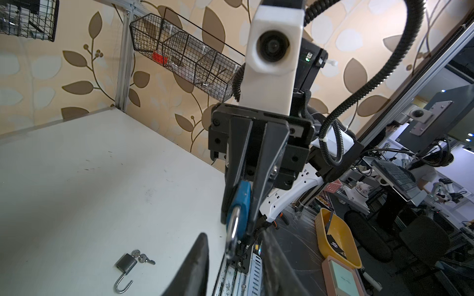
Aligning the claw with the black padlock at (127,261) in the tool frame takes 25 cm to the left and 30 cm down.
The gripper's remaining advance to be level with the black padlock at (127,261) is 17 cm.
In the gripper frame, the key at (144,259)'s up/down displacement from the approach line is 32 cm down.
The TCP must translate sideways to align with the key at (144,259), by 22 cm to the left.
